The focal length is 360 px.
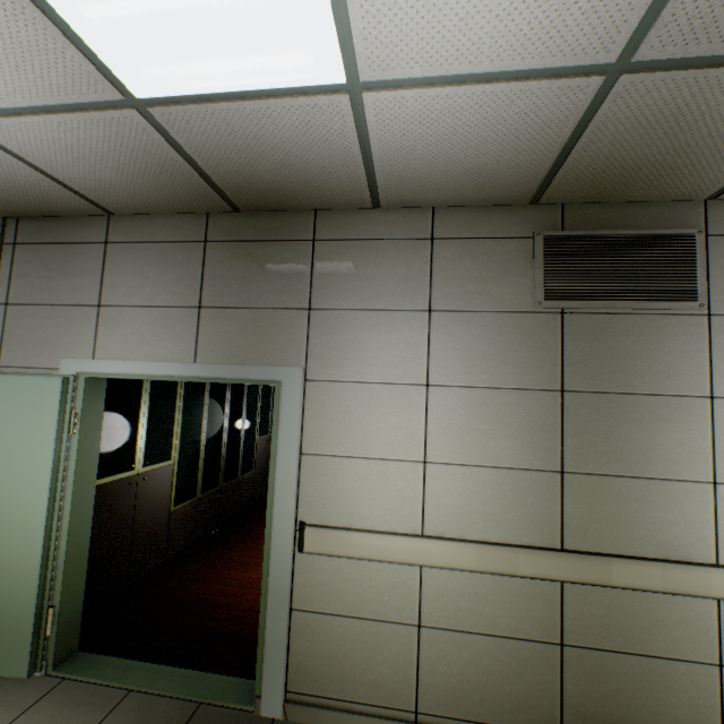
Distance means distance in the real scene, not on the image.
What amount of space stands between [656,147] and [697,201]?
0.77m

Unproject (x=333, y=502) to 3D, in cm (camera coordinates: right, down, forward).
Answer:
(-19, 91, 235)

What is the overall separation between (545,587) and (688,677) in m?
0.84

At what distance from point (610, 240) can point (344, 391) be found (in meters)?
1.91

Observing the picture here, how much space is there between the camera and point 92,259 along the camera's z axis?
2.76m

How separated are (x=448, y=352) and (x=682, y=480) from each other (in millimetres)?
1511

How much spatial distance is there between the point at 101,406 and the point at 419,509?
8.27ft

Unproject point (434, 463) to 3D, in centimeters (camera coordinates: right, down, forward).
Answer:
(46, 64, 228)

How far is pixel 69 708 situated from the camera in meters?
2.25

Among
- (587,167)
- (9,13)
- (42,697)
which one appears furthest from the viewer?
(42,697)

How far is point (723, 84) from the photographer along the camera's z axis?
1399 mm

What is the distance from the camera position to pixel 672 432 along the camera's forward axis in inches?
83.4

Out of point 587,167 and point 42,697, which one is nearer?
point 587,167

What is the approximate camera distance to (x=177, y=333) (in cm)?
261

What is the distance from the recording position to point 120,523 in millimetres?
3350

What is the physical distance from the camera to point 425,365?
235 cm

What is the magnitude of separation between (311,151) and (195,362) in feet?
5.22

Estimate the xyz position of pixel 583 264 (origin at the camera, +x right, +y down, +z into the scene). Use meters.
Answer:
(1.37, -0.61, 2.25)

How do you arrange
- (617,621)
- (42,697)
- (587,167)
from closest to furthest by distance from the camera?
(587,167)
(617,621)
(42,697)

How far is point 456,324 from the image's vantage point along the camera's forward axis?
2.34 m

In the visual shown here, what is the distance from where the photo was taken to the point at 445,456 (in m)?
2.28

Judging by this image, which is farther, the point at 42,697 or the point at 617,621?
the point at 42,697
